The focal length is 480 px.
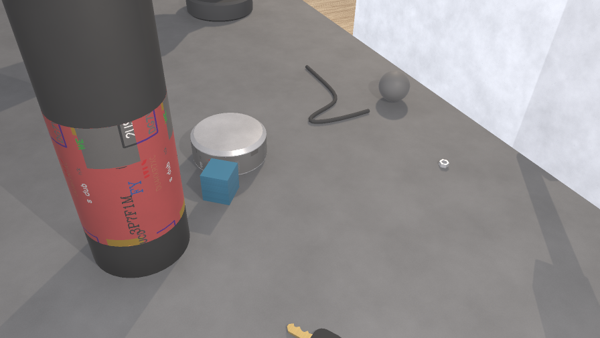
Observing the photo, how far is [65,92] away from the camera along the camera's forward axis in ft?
0.986

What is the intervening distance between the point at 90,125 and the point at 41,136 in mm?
311

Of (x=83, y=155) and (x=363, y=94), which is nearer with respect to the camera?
(x=83, y=155)

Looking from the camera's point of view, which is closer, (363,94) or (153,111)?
(153,111)

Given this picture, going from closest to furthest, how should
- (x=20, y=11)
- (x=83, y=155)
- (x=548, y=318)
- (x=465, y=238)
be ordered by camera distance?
(x=20, y=11)
(x=83, y=155)
(x=548, y=318)
(x=465, y=238)

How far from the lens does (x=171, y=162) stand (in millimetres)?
379

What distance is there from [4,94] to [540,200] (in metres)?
0.689

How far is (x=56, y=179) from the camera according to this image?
51.3 cm

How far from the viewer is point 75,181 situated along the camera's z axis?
13.87 inches

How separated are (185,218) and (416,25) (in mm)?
923

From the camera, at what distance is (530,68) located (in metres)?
0.909

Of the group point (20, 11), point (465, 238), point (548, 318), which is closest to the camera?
point (20, 11)

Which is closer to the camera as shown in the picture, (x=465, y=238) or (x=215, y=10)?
(x=465, y=238)

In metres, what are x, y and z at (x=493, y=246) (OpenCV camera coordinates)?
(0.185, 0.074, 0.455)

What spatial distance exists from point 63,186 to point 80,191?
17.0cm

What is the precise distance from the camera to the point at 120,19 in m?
0.286

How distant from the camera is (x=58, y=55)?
28.5 centimetres

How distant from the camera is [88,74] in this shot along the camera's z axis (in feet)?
0.966

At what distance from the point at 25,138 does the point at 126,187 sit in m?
0.300

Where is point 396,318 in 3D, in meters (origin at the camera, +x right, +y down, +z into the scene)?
(0.079, 0.122, 0.390)

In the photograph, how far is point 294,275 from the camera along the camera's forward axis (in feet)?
1.381

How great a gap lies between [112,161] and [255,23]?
1.966 feet

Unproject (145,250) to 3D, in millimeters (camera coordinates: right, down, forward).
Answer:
(-129, 68, 397)
